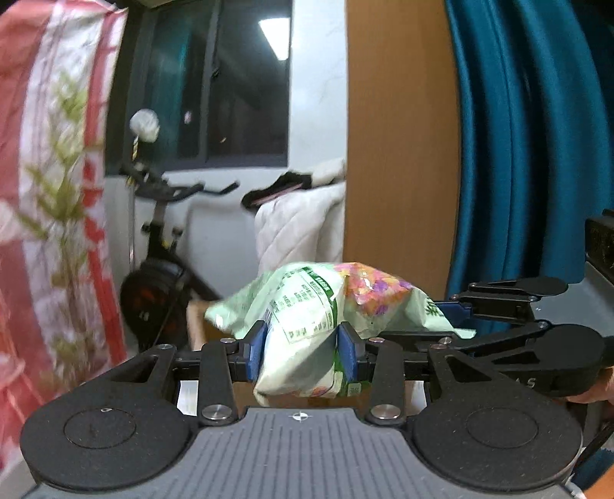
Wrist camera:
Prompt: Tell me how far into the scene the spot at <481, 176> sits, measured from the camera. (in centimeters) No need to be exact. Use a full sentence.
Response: The photo places the spot at <481, 176> at a depth of 65 centimetres.

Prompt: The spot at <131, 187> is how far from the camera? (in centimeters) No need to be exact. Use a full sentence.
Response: The spot at <131, 187> has a depth from the camera of 142 centimetres.

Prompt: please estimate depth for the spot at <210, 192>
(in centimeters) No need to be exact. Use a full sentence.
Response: In this image, the depth of the spot at <210, 192> is roughly 136 centimetres.

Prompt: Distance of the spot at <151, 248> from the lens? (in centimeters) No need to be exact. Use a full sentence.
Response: Measured from the camera, the spot at <151, 248> is 121 centimetres away.

